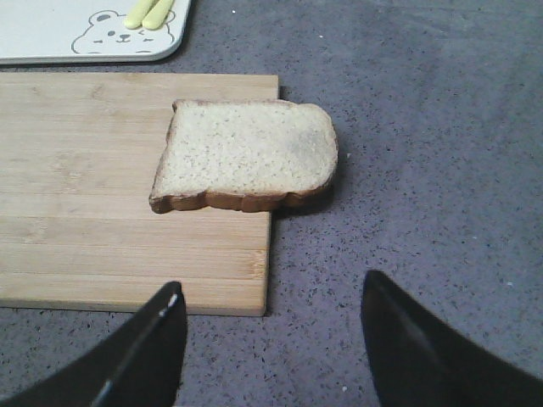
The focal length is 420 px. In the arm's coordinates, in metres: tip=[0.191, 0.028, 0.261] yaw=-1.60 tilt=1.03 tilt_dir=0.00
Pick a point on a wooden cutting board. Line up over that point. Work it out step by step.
Wooden cutting board: at (86, 245)
Where the gripper would land: below the image
Offset right in the image: about -0.142 m
Offset up in the image: about 0.110 m
Image right, in the arm's axes = (cos(yaw), sin(yaw)) = (cos(-1.60), sin(-1.60)) = (-0.029, -1.000)
Image up, in the arm's axes = (-sin(yaw), cos(yaw)) = (1.000, -0.029)
Move = offset right * image right + offset up * image up = -0.142 * (-0.029, -1.000) + 0.110 * (1.000, -0.029) = (0.114, 0.139) m
Goal = tip + move = (0.191, 0.028) + (0.114, 0.139) = (0.305, 0.167) m
Length of the move = sqrt(0.114^2 + 0.139^2) = 0.180 m
Lined up already (within 0.02 m)? 0.180 >= 0.02, so no
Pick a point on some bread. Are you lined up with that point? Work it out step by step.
Bread: at (263, 154)
Where the gripper would land: below the image
Offset right in the image: about -0.015 m
Offset up in the image: about 0.178 m
Image right, in the arm's axes = (cos(yaw), sin(yaw)) = (cos(-1.60), sin(-1.60)) = (-0.029, -1.000)
Image up, in the arm's axes = (-sin(yaw), cos(yaw)) = (1.000, -0.029)
Move = offset right * image right + offset up * image up = -0.015 * (-0.029, -1.000) + 0.178 * (1.000, -0.029) = (0.178, 0.010) m
Goal = tip + move = (0.191, 0.028) + (0.178, 0.010) = (0.369, 0.038) m
Length of the move = sqrt(0.178^2 + 0.010^2) = 0.178 m
Lined up (within 0.02 m)? 0.178 >= 0.02, so no
